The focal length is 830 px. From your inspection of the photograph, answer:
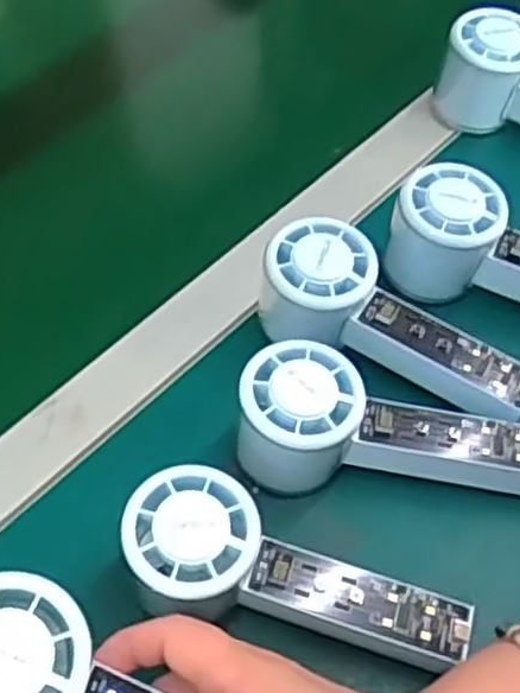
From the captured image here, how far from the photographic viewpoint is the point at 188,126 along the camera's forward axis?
1.76 meters

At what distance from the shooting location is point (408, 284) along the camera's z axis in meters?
0.49

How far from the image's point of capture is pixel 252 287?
505 mm

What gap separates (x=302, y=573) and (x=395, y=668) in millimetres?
63

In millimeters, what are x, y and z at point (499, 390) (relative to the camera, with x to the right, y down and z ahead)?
(120, 23, 426)

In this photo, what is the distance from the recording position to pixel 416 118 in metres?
0.59

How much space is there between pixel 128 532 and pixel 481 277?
0.25m

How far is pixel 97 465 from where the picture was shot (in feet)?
1.39

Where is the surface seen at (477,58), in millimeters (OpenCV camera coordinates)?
(138, -183, 544)

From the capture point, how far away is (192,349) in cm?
47.9

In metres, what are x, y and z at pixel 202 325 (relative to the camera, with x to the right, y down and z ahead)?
(-0.035, -0.012, 0.494)

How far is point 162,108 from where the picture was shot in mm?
1691

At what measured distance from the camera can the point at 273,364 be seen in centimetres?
39.8

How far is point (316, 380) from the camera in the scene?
389 mm

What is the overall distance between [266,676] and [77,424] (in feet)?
0.62
